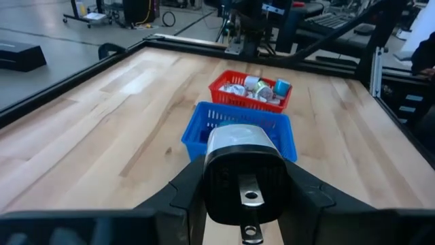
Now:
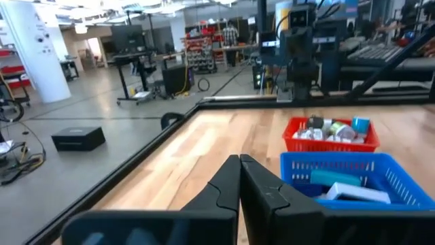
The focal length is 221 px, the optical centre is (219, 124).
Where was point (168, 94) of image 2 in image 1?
[128, 22]
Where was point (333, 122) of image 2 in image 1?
[258, 81]
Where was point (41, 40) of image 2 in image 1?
out of view
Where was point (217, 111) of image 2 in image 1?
[163, 51]
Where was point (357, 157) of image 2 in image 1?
[263, 115]
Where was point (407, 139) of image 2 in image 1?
[319, 107]
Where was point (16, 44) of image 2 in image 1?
out of view
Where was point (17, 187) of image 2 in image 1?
out of view
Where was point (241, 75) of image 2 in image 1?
[211, 17]
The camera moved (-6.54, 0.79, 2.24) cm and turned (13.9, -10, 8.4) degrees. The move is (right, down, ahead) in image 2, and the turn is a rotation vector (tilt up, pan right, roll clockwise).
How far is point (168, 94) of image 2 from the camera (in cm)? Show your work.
Match in image 1: (128, 22)
Lens distortion: small
With the camera's turn undone = (128, 22) rotated by (-13.9, 10, -8.4) degrees = (167, 95)
Shift in x = 167 - 168 = -1 px, too small to triangulate
Estimated depth ≈ 404.4 cm
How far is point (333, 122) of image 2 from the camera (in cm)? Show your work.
Match in image 1: (258, 81)
Lens distortion: small
With the camera's turn undone = (258, 81) rotated by (-13.9, 10, -8.4) degrees = (295, 126)
Shift in x = 295 - 333 = -38 px
Pixels from centre = 295 - 219 = 76 px
Depth = (focal length * move right - pixels from centre * move ahead) / shift = (221 * (-6.54) - 76 * 2.24) / (-38) = (-1445.34 - 170.24) / (-38) = -1615.58 / (-38) = 42.5 cm
